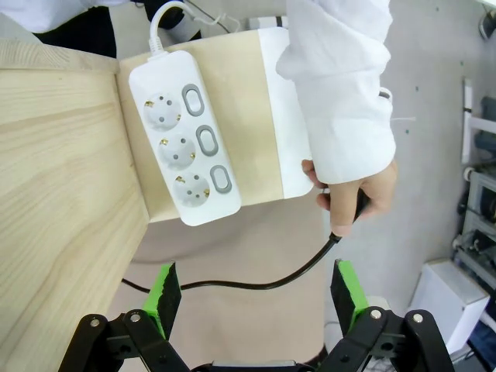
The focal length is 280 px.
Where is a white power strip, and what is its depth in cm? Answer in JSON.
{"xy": [167, 88], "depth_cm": 25.2}
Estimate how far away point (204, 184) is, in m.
0.285
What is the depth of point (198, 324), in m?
0.466
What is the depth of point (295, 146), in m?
0.317
